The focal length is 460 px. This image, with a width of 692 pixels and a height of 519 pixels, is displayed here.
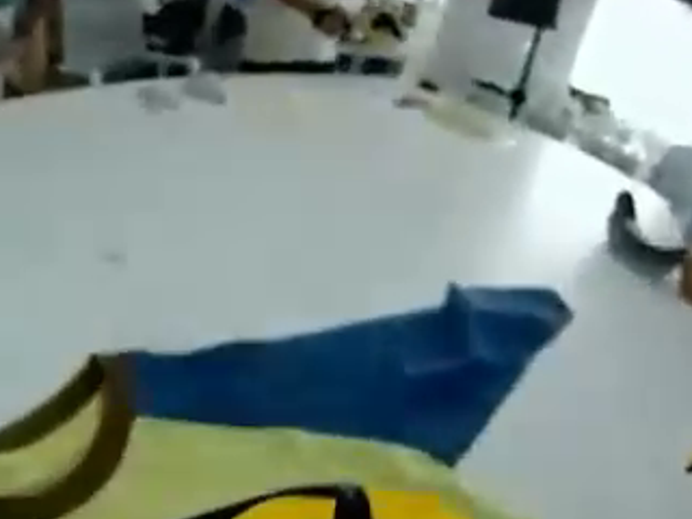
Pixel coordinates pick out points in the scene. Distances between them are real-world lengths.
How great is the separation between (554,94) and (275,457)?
3664mm

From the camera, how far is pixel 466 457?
273 mm

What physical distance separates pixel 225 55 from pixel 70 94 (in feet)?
5.722

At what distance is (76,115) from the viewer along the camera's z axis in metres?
0.626

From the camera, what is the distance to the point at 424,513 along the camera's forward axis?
0.088 metres

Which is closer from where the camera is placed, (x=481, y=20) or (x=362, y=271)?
(x=362, y=271)

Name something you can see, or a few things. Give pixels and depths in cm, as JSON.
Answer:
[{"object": "brown collar", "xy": [44, 461], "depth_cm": 18.5}]

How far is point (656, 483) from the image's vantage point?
27.7cm

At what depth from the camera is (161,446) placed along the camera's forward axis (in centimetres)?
22.1

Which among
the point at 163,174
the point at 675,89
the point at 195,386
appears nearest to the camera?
the point at 195,386

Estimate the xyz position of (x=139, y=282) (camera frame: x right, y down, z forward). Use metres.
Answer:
(-0.163, 0.017, 0.339)

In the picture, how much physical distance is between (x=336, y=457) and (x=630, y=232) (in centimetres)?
67.3

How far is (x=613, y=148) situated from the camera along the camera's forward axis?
2821 mm

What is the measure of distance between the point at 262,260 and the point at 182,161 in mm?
237

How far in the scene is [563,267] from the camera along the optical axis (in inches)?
22.83

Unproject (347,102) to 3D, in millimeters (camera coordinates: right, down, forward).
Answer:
(3, -383, 1079)

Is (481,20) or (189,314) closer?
(189,314)

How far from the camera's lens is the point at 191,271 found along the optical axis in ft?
1.205
